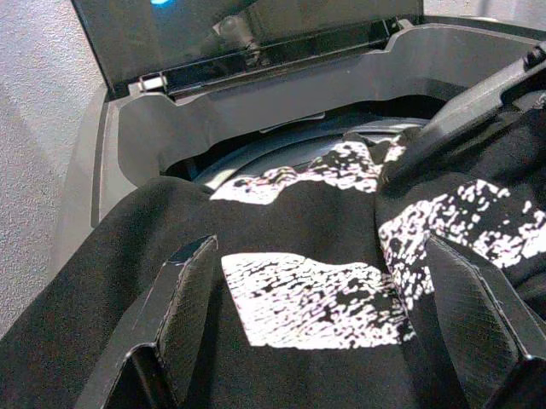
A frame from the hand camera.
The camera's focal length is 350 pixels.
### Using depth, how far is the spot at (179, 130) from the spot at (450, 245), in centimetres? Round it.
approx 38 centimetres

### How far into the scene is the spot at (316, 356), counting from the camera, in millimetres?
That's 115 millimetres.

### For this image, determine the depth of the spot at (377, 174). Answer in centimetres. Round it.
Around 17 centimetres.

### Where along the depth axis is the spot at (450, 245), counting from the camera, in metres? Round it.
It's about 0.10 metres away.

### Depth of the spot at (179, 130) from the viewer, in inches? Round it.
17 inches or so.

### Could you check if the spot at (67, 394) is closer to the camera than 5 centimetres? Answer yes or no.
No

